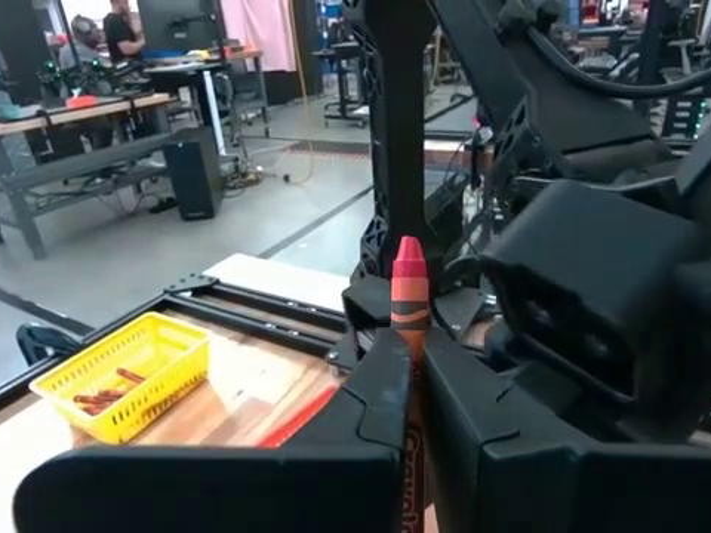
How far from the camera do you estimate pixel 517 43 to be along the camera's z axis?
25.4cm

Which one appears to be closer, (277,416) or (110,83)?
(277,416)

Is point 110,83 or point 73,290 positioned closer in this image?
point 73,290

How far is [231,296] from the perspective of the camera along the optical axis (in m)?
0.707

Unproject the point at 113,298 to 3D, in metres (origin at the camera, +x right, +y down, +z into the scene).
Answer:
(-1.282, 0.169, 2.564)

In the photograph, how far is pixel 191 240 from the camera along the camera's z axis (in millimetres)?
3205

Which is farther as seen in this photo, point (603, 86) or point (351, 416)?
point (603, 86)

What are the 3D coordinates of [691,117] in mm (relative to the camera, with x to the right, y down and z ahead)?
(1289, -572, 1794)

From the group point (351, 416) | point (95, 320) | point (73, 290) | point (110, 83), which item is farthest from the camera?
point (110, 83)

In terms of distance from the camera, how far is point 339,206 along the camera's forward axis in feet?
11.621

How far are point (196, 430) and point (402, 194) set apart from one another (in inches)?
12.38

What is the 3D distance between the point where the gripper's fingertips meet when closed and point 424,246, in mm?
360

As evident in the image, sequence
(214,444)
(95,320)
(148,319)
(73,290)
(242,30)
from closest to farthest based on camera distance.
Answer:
(214,444) < (148,319) < (95,320) < (73,290) < (242,30)

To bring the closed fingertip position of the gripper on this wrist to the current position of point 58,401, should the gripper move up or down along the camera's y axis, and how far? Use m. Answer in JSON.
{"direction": "down", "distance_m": 0.109}

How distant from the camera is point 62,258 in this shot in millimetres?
3081

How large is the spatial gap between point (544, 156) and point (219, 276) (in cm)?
63.8

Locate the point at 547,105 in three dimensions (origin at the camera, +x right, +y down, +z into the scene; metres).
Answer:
(0.093, -0.078, 0.229)

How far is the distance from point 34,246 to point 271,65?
11.788 ft

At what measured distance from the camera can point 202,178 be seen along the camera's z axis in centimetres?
343.6

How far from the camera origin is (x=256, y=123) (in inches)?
229.95

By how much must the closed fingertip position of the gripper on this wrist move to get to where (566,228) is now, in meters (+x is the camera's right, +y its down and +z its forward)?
(0.041, -0.030, 0.013)

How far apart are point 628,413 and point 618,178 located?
0.113 m

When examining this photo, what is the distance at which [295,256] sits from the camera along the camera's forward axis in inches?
111.63

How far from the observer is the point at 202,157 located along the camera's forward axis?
11.062ft

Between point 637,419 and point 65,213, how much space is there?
4.427 m

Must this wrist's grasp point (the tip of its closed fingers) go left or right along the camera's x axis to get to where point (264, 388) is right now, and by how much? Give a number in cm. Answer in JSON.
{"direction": "left", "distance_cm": 11.6}

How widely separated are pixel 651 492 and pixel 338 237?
300.9 centimetres
